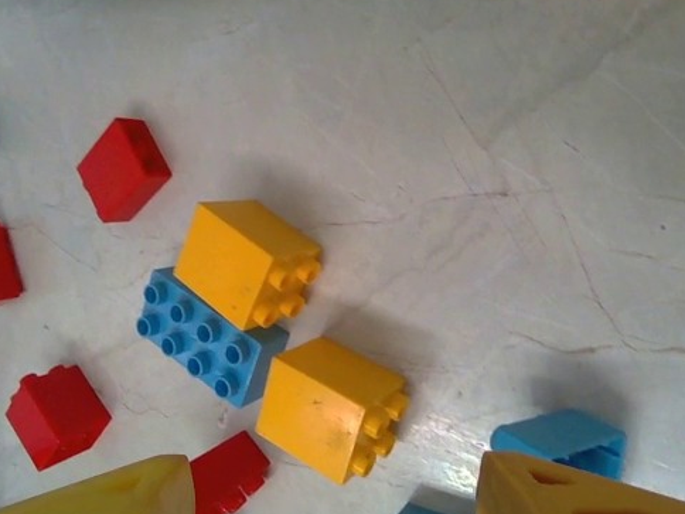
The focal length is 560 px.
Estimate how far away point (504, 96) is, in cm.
17.0
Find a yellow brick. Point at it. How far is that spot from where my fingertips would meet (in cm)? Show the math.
Where the fingertips would meet: at (333, 484), depth ≈ 9.3 cm
Yellow brick: at (244, 259), depth ≈ 19.3 cm
Ahead = object depth - fingertip depth = 19.3 - 9.3 = 10.0 cm
Right of the fingertips ≈ -2.9 cm
Down from the fingertips ≈ -4.0 cm
Straight-line distance = sqrt(ahead^2 + right^2 + down^2) = sqrt(10.0^2 + (-2.9)^2 + (-4.0)^2) = 11.2 cm
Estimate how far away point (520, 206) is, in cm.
17.2
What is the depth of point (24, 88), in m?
0.30
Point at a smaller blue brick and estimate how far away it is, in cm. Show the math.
Location: (568, 436)
Edges: (509, 423), (625, 452)
Span in pixels = sqrt((625 - 509)^2 + (452 - 423)^2) = 120 px
True span ≈ 3.3 cm
Distance = focal length * true span / span in pixels = 560 * 3.3 / 120 = 15.4 cm
